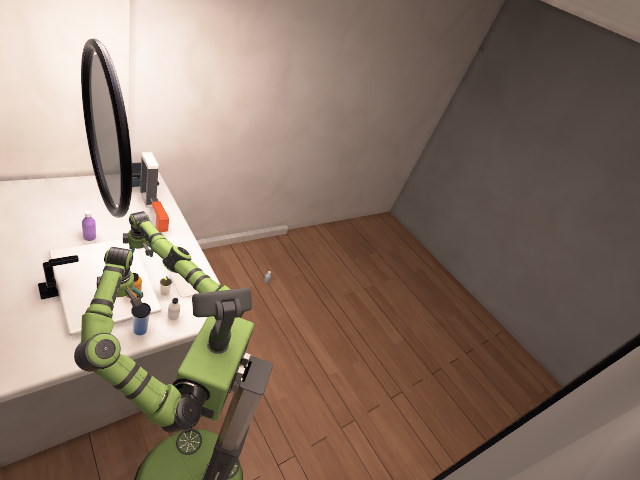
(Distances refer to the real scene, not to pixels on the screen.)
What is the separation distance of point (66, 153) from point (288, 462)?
7.715 feet

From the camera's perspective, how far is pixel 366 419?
2.86m

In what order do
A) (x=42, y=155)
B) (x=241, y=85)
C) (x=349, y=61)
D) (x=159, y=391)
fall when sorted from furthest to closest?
(x=349, y=61), (x=241, y=85), (x=42, y=155), (x=159, y=391)

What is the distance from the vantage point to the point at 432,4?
3.15 m

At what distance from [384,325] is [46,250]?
8.750ft

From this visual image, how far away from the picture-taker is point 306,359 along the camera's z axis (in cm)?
306.9

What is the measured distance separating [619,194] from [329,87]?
2494 mm

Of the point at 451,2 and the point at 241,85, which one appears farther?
the point at 451,2

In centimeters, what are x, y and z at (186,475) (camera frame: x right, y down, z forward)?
(-70.0, 123.4, 204.0)

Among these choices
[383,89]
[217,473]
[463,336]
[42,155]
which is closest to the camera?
[217,473]

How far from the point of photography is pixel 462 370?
3497mm

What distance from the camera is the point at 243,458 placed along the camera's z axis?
94.75 inches

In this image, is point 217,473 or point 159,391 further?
point 217,473

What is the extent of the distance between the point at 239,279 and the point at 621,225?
321.1cm

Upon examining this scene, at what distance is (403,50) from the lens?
3318 mm

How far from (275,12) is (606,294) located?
3.44 metres

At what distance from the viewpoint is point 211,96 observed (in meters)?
2.65

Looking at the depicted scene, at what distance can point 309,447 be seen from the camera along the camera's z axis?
2.58m

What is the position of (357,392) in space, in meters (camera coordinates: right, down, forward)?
(0.289, 1.174, 2.997)

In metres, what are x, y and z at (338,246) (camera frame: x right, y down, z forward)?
(0.202, 0.071, 4.245)

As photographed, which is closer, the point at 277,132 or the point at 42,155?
the point at 42,155

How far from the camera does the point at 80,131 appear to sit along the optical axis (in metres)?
2.31

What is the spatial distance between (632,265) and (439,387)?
184.4 cm
